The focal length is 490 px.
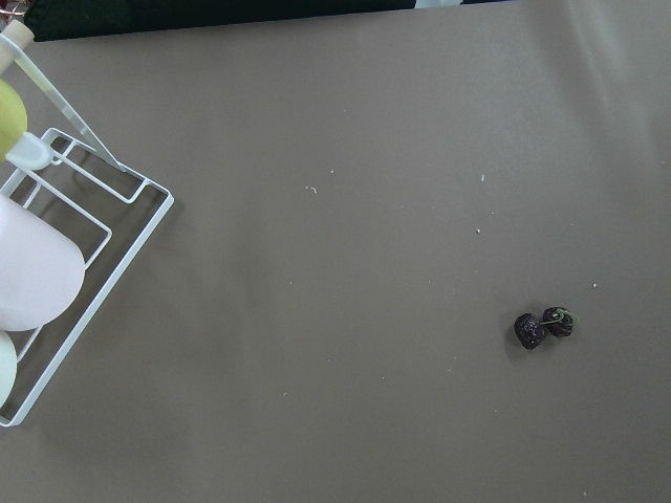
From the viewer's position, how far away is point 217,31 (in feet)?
1.65

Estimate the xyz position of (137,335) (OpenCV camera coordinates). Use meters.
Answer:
(-0.169, 0.070, 0.416)

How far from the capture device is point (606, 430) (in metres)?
0.42

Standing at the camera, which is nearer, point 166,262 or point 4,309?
point 4,309

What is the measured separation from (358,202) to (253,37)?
20.9cm

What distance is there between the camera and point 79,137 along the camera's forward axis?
0.46 m

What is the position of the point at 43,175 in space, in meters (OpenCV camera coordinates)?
(-0.269, -0.073, 0.448)

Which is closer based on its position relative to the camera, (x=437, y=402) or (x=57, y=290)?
(x=57, y=290)

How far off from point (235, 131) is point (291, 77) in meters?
0.08

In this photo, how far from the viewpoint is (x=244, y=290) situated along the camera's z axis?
16.99 inches

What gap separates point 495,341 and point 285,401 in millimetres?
191

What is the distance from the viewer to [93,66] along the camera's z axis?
482mm

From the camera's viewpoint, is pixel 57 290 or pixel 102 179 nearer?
pixel 57 290

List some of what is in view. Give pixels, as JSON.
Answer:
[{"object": "white wire rack", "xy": [105, 281]}]

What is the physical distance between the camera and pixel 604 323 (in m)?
0.44

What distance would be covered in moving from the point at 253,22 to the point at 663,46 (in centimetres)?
44.7

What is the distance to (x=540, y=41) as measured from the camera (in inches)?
20.62

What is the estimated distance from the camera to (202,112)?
47.6 cm
